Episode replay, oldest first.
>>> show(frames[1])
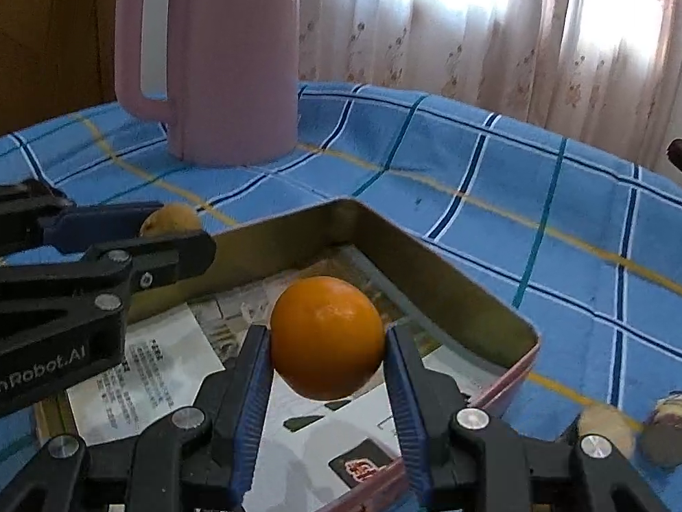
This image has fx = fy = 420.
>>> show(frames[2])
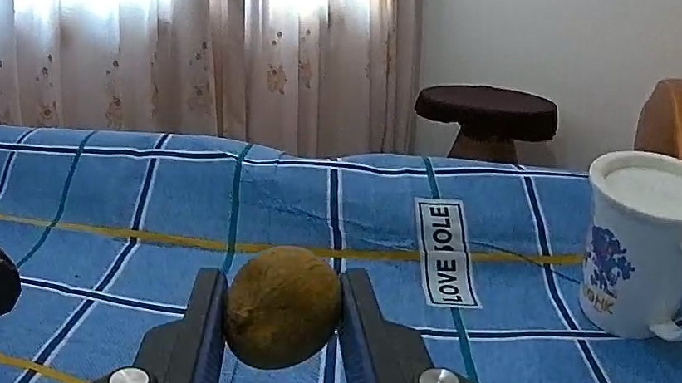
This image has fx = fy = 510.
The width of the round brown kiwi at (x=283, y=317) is twenty-five millimetres.
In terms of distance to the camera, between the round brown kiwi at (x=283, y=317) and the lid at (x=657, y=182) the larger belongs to the lid.
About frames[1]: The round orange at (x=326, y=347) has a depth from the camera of one hundred seven millimetres.
